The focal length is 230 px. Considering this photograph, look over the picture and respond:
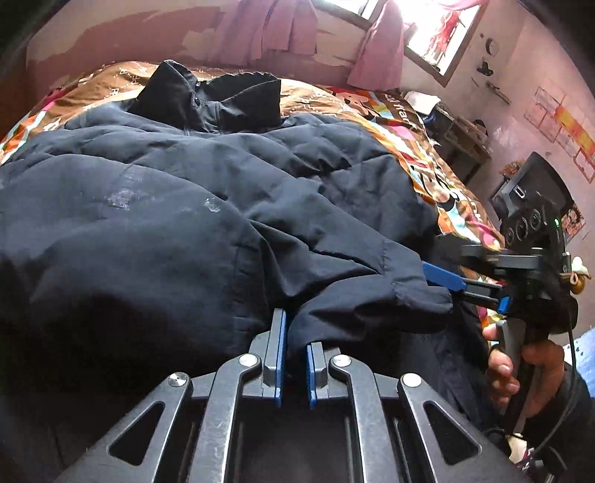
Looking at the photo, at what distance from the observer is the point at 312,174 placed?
0.235 meters

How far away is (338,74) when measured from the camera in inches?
36.01

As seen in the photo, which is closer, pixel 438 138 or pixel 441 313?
pixel 441 313

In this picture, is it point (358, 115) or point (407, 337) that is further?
point (358, 115)

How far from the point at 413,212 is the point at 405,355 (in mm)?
153

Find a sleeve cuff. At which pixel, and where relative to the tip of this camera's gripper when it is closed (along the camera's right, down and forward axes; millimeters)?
(409, 297), offset (64, -13, -17)

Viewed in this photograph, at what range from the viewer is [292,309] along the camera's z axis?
0.121 m

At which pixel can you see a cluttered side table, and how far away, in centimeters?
(461, 134), 110.7 centimeters

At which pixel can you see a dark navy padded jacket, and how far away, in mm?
(185, 193), 108 mm

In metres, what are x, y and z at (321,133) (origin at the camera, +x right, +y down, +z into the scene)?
(0.037, -0.170, 0.278)

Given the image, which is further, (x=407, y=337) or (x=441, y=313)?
(x=407, y=337)

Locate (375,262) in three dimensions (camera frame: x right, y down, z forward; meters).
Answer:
(0.051, 0.002, 0.138)

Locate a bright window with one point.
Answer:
(439,29)

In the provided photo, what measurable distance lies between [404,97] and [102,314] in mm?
1656

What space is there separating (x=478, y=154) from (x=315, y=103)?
1.920 m

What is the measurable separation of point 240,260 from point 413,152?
918 millimetres

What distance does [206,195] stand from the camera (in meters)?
0.112

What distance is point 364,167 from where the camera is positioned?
0.820ft

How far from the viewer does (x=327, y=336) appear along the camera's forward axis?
9.6cm

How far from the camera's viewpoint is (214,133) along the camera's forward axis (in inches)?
10.68

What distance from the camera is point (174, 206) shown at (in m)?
0.101
